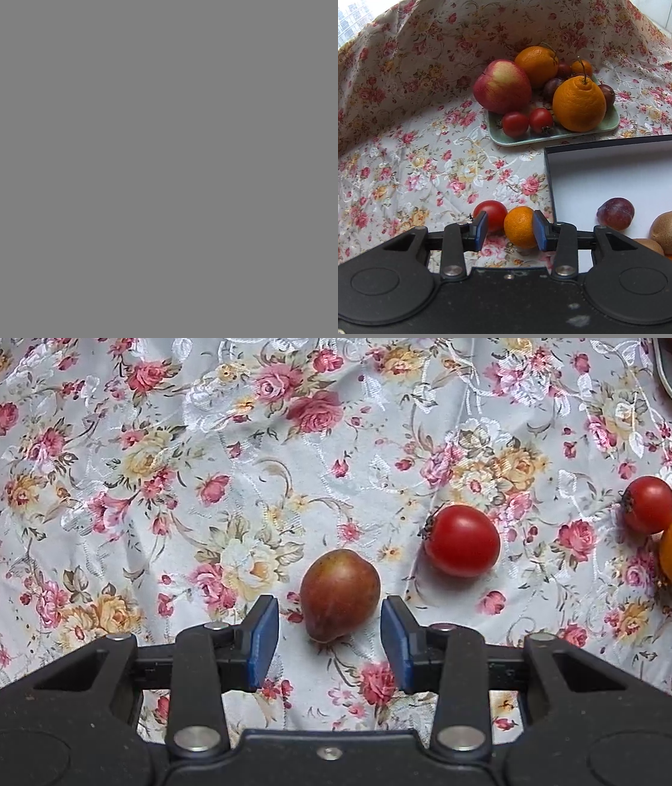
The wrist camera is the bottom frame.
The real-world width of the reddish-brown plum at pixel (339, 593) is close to 38 millimeters.
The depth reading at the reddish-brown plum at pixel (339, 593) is 191 millimeters.
